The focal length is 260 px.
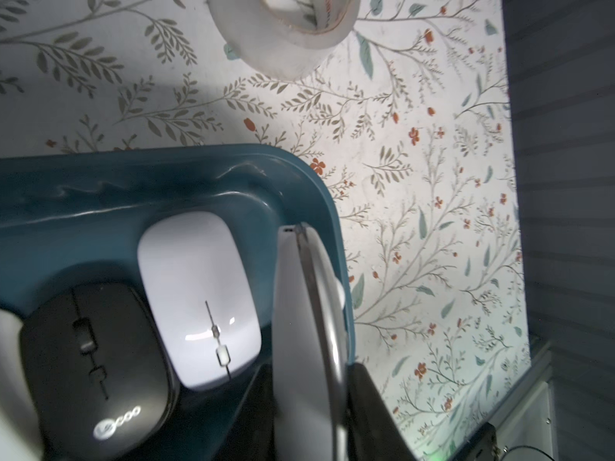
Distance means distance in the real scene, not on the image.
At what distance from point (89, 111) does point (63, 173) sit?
0.07 m

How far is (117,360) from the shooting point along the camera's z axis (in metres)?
0.14

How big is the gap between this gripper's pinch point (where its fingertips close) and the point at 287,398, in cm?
2.5

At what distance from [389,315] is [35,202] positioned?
11.03 inches

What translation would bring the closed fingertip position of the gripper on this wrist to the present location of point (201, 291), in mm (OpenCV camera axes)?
(-65, -15, 62)

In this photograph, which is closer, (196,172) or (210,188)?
(196,172)

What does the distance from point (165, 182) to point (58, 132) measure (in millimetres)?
63

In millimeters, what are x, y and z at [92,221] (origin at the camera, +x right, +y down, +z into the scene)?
(-124, -5, 149)

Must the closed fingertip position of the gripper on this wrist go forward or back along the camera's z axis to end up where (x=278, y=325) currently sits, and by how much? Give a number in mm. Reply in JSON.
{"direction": "back", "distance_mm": 18}

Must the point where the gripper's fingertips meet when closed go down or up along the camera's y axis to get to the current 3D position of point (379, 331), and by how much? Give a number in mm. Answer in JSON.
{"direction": "down", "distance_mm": 47}

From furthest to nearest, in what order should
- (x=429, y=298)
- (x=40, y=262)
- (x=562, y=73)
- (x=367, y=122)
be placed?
(x=562, y=73), (x=429, y=298), (x=367, y=122), (x=40, y=262)

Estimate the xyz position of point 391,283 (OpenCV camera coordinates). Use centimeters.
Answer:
(8.8, 5.3, 27.2)

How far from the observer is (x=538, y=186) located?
430 mm

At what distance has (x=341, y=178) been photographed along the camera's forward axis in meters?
0.24

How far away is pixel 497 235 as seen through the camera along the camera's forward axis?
14.49 inches

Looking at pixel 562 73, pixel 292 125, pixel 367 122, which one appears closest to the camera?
pixel 292 125

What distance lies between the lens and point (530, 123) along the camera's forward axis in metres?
0.42

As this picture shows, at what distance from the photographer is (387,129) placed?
26.0 centimetres

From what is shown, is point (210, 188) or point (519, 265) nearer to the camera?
point (210, 188)

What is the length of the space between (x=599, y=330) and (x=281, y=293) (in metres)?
0.59

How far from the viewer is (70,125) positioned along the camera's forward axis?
145 mm

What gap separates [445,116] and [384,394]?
0.986 feet

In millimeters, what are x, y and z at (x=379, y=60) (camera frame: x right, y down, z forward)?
(70, -154, 251)

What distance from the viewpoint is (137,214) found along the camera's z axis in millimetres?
159

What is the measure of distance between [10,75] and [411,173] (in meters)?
0.30

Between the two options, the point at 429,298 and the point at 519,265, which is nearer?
the point at 429,298

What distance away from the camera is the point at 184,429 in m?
0.17
